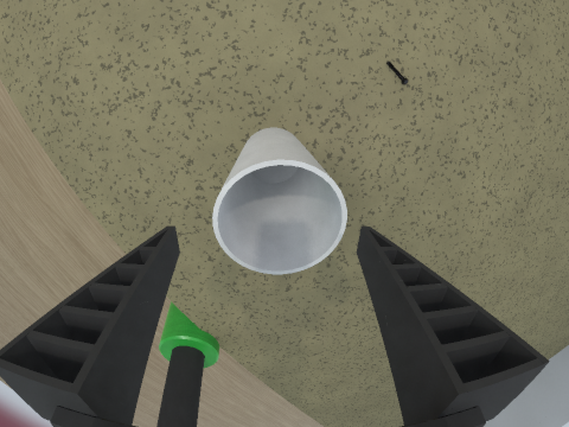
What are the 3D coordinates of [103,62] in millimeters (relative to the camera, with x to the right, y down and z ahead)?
(-156, -133, 207)

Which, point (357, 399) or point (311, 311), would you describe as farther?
point (357, 399)

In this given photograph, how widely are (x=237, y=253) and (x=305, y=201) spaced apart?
0.07 metres

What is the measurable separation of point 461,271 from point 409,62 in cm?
29.0

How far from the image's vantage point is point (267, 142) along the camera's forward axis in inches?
7.70

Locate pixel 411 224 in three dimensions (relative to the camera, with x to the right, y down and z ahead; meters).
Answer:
(0.144, 0.013, 0.320)

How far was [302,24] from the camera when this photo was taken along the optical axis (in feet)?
0.69

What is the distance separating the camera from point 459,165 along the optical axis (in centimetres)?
28.5

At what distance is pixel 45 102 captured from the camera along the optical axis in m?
0.21

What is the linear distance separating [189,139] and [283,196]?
0.10 m

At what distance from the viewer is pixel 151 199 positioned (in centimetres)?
28.0

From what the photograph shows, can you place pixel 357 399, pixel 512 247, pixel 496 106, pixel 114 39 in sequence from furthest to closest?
pixel 357 399 > pixel 512 247 > pixel 496 106 > pixel 114 39

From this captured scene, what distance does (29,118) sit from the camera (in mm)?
218

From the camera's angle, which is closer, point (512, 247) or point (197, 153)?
point (197, 153)

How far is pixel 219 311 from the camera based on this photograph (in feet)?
1.21

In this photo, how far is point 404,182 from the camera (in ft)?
0.95

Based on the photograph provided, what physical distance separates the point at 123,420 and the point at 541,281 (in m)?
0.65
